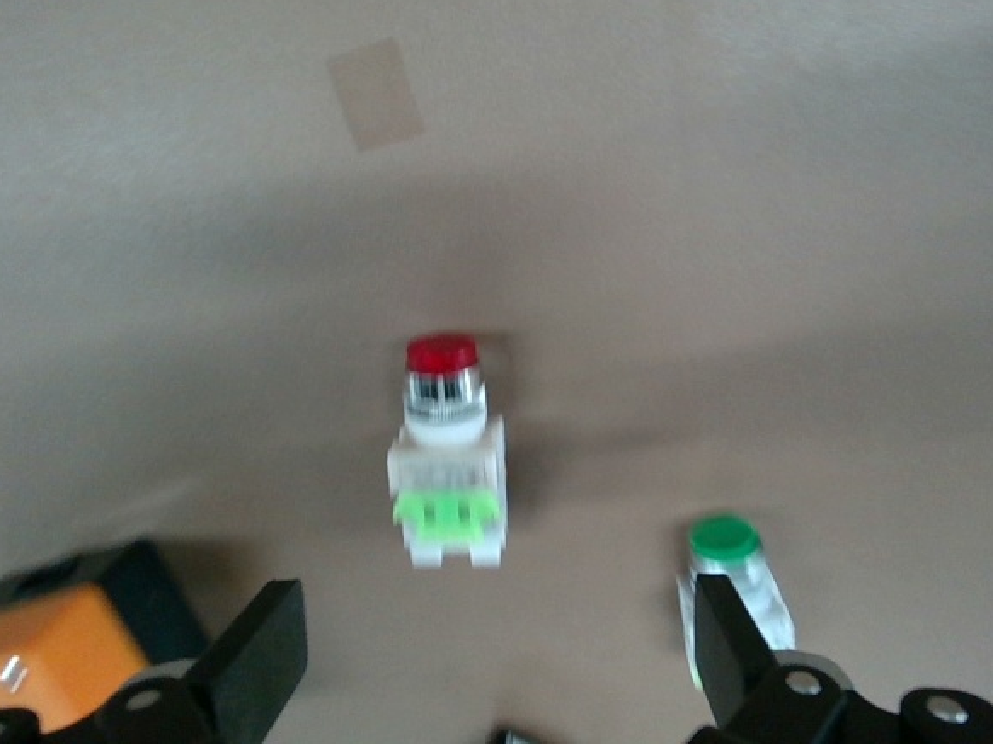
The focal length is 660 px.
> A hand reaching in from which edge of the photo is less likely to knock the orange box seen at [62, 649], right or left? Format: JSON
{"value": "right"}
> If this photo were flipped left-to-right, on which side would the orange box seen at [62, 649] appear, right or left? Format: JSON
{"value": "right"}
